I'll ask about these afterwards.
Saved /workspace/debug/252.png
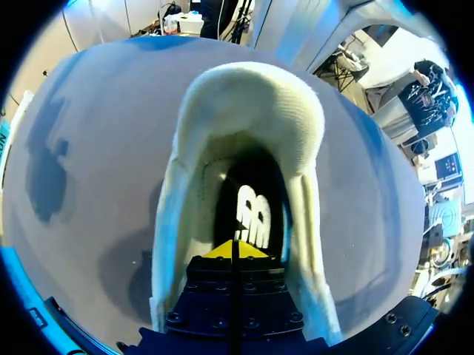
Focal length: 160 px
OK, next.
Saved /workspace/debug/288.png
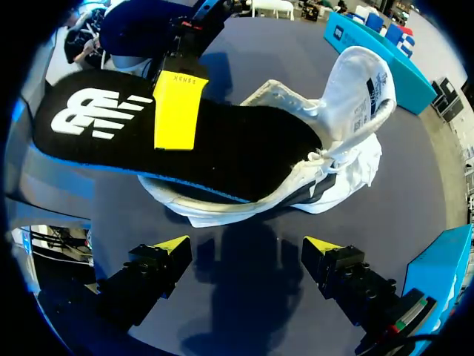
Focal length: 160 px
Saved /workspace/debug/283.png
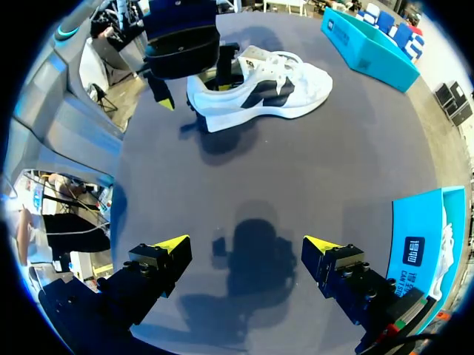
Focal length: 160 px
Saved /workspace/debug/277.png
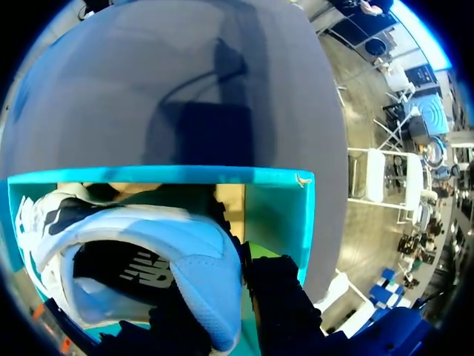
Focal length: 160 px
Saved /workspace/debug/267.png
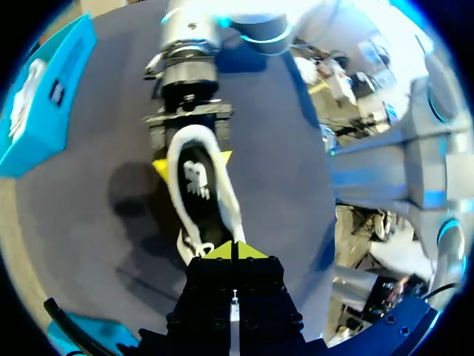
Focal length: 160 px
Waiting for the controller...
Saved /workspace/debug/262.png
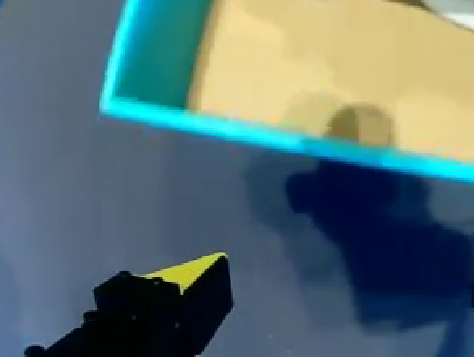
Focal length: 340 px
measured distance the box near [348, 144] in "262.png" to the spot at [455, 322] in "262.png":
29.5 centimetres
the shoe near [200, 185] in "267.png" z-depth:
22.8 centimetres
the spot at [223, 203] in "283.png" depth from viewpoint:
25.2 centimetres
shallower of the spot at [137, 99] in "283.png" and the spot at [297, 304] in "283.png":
the spot at [297, 304] in "283.png"
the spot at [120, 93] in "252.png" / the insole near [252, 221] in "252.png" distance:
23.3 centimetres
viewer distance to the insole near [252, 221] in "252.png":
9.9 centimetres
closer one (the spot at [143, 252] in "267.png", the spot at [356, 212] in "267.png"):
the spot at [143, 252] in "267.png"
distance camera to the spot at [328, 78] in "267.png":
156.1 centimetres
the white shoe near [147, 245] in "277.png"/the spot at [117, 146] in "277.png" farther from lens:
the spot at [117, 146] in "277.png"
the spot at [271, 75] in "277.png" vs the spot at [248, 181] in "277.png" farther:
the spot at [271, 75] in "277.png"
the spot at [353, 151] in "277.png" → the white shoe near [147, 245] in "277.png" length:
180.4 centimetres
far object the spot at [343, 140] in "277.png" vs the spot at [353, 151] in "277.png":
the spot at [353, 151] in "277.png"
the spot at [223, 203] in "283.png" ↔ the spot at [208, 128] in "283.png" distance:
13.8 centimetres
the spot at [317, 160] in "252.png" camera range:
17.4 centimetres
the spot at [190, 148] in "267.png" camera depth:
22.2 centimetres
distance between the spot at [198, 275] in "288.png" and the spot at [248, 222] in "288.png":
9.8 centimetres
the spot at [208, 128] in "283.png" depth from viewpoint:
26.8 centimetres
